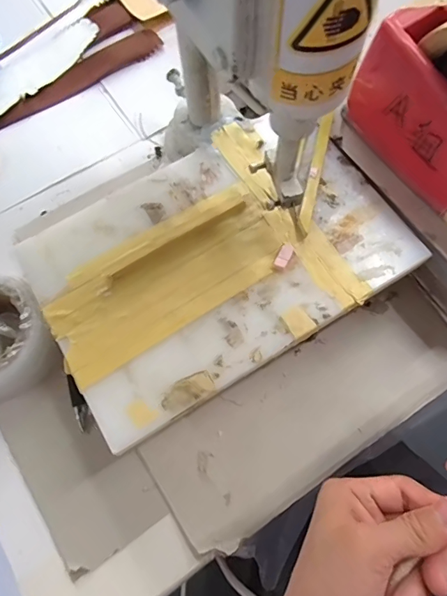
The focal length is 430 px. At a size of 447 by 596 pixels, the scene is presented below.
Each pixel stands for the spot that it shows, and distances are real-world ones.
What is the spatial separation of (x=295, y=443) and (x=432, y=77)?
30.3 cm

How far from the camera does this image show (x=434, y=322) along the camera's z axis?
1.317 ft

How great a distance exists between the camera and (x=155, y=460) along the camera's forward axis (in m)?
0.365

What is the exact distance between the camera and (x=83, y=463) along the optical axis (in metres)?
0.365

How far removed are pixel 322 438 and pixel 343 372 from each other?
0.062m

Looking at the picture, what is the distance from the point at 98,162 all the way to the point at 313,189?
24.4cm

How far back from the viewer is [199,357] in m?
0.336

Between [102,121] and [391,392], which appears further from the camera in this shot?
[102,121]

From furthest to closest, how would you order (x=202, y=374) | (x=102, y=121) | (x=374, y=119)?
1. (x=102, y=121)
2. (x=374, y=119)
3. (x=202, y=374)

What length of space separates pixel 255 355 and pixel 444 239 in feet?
0.615

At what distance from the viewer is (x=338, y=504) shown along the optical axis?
271mm

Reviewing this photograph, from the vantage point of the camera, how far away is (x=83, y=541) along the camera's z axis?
13.49 inches

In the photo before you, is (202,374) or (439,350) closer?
(202,374)

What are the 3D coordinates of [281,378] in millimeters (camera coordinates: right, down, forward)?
(53, 73, 389)

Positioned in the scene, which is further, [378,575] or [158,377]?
[158,377]

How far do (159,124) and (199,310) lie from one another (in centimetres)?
25.2

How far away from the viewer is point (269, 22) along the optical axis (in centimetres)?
19.2

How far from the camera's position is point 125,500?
1.157 feet

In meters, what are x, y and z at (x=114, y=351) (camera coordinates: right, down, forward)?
(-0.086, 0.042, 0.339)

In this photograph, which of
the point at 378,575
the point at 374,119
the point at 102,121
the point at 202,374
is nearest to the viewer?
the point at 378,575

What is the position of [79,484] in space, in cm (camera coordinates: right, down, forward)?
(-12.1, 15.6, 36.0)

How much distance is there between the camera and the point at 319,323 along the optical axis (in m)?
0.343

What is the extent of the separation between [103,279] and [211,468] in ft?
0.602
